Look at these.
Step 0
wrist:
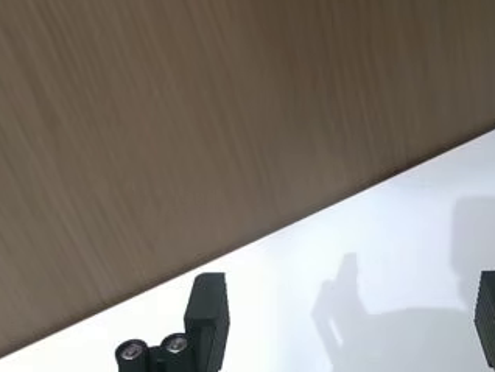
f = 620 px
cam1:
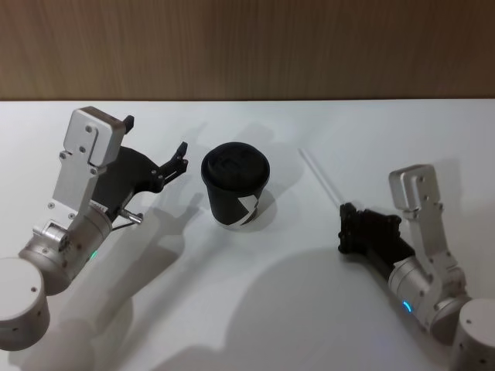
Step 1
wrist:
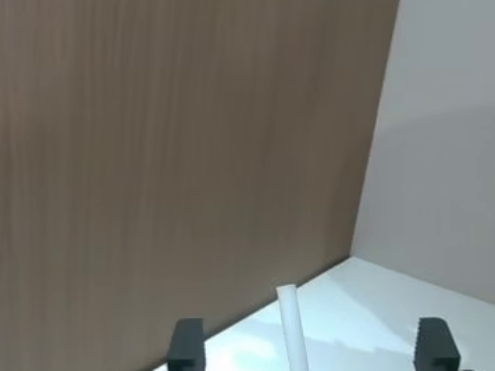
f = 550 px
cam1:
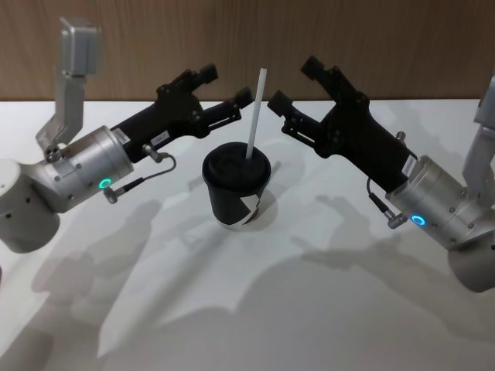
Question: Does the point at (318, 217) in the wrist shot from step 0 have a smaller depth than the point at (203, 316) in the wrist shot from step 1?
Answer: yes

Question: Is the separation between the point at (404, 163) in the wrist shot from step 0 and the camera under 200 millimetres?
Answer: no

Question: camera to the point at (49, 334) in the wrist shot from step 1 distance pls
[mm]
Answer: 382 millimetres

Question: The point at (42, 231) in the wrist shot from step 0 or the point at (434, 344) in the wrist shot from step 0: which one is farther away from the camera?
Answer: the point at (42, 231) in the wrist shot from step 0

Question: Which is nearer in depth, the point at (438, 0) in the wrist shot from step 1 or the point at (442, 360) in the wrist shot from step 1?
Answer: the point at (442, 360) in the wrist shot from step 1

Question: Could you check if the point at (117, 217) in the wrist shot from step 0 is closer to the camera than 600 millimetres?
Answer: yes

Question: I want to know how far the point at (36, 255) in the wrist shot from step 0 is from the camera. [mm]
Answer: 374 millimetres

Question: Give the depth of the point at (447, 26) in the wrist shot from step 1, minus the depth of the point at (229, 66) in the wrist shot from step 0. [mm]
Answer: 327 millimetres

